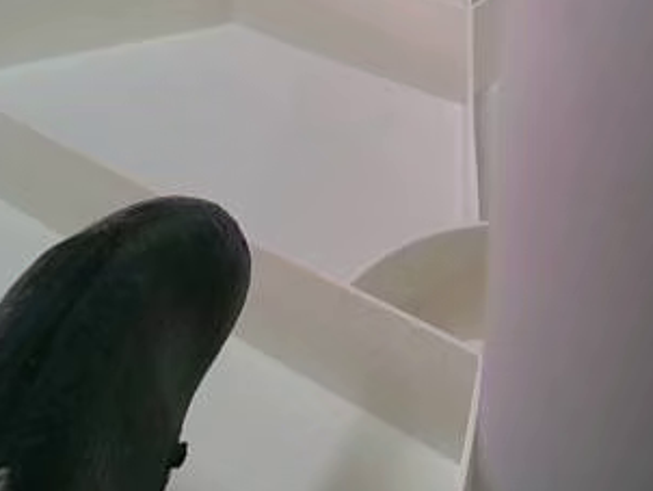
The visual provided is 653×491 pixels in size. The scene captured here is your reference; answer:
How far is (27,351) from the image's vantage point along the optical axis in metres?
0.067

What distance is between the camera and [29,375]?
0.215 feet

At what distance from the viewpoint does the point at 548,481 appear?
7.3 cm

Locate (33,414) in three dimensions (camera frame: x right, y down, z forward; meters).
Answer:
(-0.020, 0.011, 0.064)

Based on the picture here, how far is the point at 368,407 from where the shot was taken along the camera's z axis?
0.480 ft

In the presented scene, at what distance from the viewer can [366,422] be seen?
0.475 ft

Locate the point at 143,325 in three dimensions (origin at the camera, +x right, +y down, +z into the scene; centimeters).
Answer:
(-1.5, 0.6, 7.7)

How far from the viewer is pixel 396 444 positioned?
0.140m

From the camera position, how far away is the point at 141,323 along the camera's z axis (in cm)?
7.7

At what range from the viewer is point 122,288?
76mm

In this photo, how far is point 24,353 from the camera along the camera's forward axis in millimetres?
67
